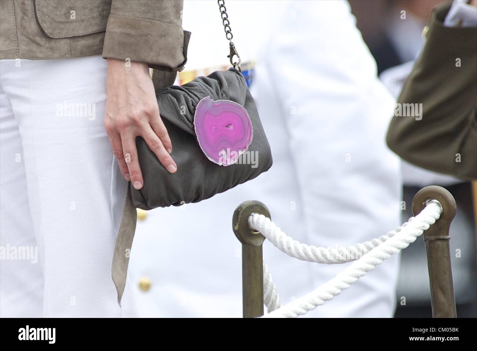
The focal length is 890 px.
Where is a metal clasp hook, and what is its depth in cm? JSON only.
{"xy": [232, 57], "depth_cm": 129.8}
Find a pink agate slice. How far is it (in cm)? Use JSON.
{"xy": [222, 130], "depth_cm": 122.9}
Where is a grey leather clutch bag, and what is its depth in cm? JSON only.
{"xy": [189, 149], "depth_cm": 120.6}
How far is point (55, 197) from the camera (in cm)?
117.5
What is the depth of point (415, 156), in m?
1.542
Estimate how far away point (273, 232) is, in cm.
116.9
